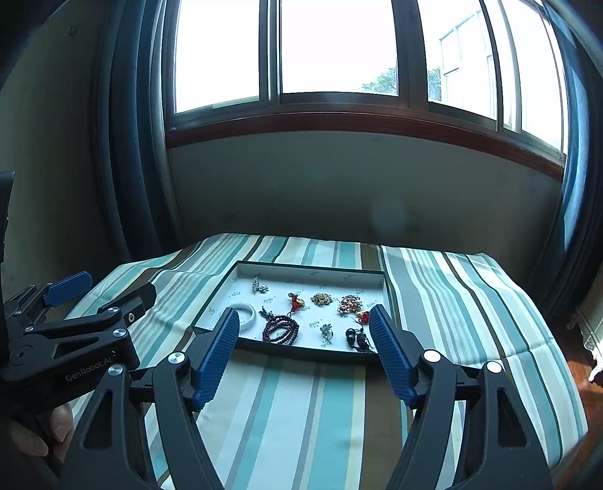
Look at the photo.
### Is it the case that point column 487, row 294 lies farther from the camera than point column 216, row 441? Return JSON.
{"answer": true}

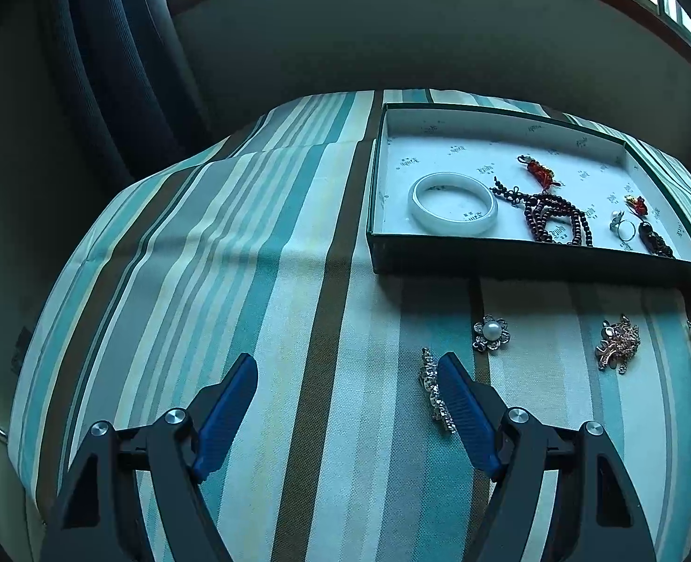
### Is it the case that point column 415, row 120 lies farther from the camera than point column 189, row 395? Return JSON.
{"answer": true}

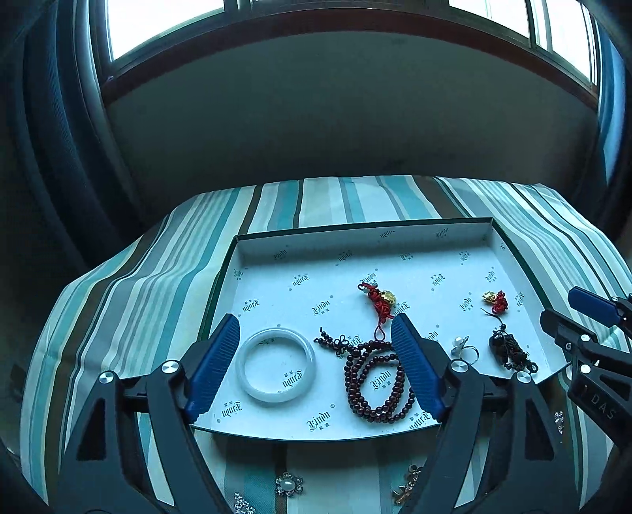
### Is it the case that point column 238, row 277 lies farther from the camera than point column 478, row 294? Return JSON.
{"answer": true}

